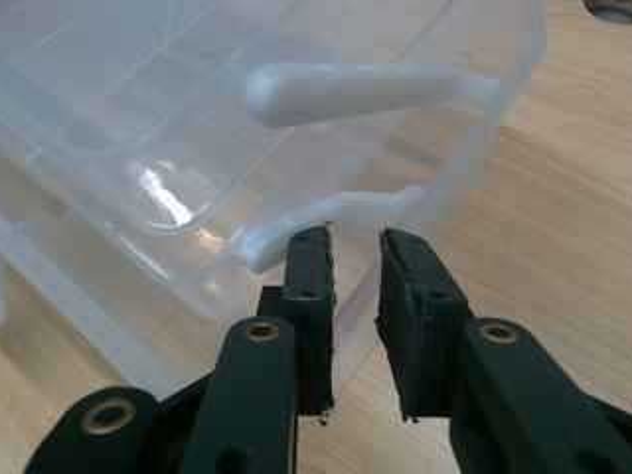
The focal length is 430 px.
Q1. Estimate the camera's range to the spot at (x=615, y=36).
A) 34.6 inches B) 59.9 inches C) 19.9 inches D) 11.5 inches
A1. D) 11.5 inches

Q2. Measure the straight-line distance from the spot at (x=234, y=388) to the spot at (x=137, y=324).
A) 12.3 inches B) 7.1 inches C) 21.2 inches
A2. B) 7.1 inches

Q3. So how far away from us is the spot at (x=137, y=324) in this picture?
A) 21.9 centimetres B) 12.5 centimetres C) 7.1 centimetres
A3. A) 21.9 centimetres

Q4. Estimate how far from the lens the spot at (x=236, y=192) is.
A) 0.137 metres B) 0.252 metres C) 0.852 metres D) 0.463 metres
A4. B) 0.252 metres

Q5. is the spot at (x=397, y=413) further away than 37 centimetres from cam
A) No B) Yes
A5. A) No

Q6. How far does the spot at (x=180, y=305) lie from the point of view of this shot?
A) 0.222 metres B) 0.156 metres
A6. A) 0.222 metres

